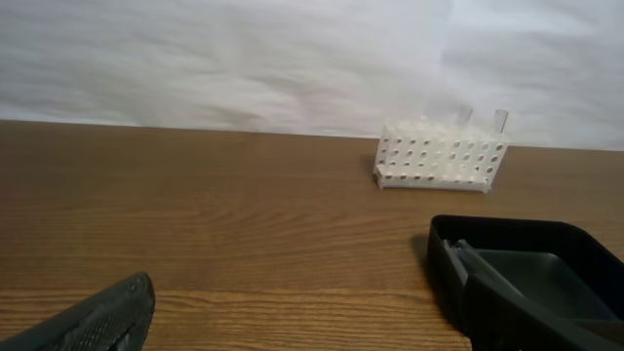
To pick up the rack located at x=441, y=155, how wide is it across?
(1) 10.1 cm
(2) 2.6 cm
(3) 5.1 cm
1

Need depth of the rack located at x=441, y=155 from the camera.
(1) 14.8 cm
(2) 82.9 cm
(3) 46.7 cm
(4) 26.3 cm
3

